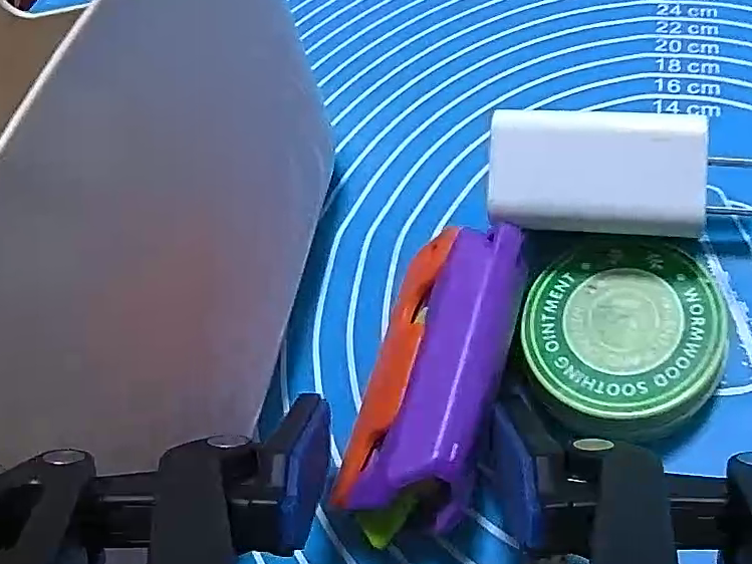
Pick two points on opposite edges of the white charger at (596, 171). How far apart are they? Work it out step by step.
Physical span ≈ 4.9 cm
Opposite edges: (489, 167), (707, 177)
Apparent span = √((707 − 489)² + (177 − 167)²) = 218 px
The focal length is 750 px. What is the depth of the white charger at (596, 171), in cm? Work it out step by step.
Depth = focal length × physical span / apparent span = 750 × 4.9 / 218 = 16.9 cm
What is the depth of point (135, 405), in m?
0.13
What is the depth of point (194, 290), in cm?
15.0
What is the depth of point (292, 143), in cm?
19.5
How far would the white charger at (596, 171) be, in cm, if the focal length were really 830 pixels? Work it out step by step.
Depth = focal length × physical span / apparent span = 830 × 4.9 / 218 = 18.7 cm
